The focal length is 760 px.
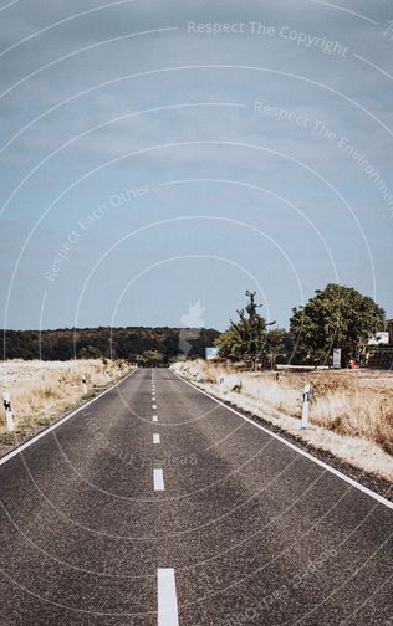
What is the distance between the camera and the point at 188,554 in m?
7.24

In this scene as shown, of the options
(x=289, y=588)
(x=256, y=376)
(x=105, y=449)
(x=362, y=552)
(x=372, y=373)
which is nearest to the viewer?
(x=289, y=588)

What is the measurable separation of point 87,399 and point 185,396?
177 inches

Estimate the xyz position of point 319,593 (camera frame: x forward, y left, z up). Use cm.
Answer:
(597, -98, -225)

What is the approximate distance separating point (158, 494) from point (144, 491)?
361 mm

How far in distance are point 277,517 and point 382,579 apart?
2.52 m

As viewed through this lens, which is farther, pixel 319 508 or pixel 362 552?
pixel 319 508

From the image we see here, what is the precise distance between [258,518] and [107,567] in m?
2.52

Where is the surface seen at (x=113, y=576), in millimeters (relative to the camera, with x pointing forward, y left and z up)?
(6438, 715, -2287)

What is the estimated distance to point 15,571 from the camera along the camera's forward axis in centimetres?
660

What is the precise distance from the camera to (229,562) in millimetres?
6900

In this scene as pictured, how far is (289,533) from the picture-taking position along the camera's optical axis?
8.03 meters

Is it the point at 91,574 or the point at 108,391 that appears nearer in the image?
the point at 91,574

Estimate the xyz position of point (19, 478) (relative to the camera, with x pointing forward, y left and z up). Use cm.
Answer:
(1170, 276, -259)

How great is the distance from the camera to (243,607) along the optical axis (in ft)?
18.3

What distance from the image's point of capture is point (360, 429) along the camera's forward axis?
61.3 feet

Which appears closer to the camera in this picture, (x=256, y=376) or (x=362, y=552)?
(x=362, y=552)

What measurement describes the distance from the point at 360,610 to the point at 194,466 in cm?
756

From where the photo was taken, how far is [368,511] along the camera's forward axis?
9268 millimetres

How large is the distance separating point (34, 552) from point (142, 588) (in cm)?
159

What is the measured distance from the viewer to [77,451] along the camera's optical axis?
15024 mm

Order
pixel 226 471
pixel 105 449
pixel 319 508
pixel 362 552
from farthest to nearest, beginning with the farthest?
1. pixel 105 449
2. pixel 226 471
3. pixel 319 508
4. pixel 362 552

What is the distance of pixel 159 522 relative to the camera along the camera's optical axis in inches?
341
